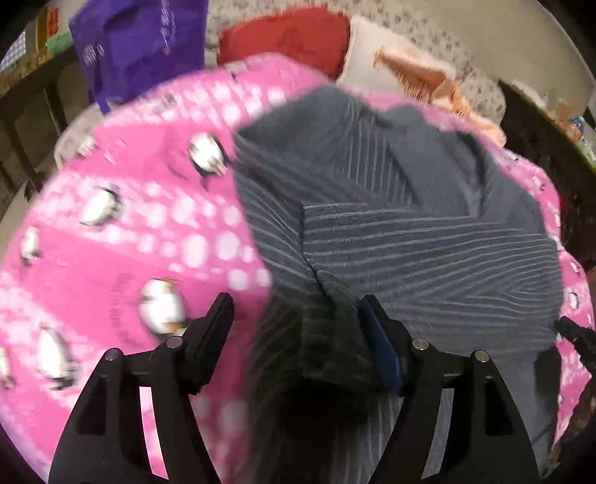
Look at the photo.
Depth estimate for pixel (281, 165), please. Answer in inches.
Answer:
It's 5.7 inches away.
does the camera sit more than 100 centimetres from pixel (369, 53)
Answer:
no
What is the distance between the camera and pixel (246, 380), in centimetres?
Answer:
Somewhere near 12.0 centimetres.
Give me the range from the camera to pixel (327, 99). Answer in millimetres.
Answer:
Estimated at 156 millimetres.
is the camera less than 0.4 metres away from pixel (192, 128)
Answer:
yes
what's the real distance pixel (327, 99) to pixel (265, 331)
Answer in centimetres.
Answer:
My estimate is 17.6 centimetres.
